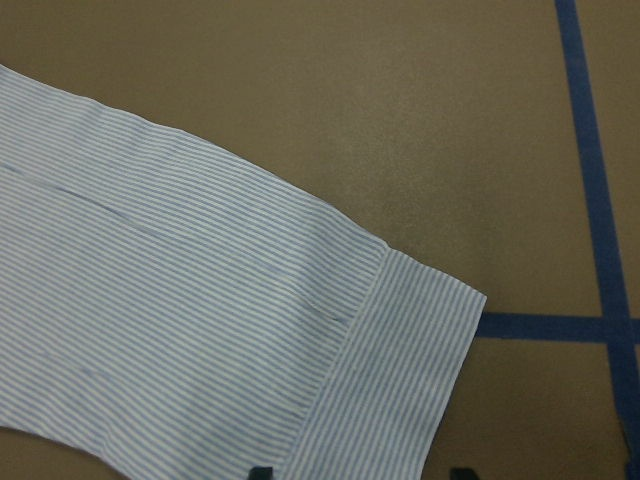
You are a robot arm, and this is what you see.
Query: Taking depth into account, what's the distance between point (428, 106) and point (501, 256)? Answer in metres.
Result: About 0.082 metres.
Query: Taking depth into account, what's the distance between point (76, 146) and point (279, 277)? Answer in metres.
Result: About 0.133 metres.
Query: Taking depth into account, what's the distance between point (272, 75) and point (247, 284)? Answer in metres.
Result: About 0.115 metres.
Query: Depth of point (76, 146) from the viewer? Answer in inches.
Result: About 9.4 inches from the camera.
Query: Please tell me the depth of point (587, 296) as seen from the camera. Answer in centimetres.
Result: About 18.1 centimetres.
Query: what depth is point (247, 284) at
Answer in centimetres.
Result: Roughly 19.9 centimetres.
